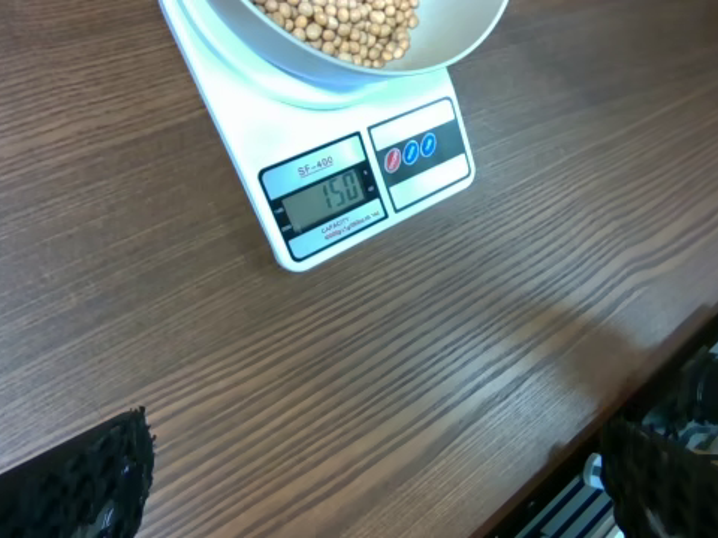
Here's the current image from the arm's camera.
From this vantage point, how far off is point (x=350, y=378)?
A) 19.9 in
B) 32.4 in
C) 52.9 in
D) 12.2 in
D) 12.2 in
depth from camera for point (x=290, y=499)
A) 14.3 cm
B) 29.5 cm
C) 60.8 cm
B) 29.5 cm
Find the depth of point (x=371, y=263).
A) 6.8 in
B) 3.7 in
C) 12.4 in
C) 12.4 in
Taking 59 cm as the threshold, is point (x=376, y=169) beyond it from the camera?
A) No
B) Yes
A) No
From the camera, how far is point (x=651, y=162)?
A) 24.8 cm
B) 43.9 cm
B) 43.9 cm
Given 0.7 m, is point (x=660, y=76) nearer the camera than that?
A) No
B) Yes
B) Yes
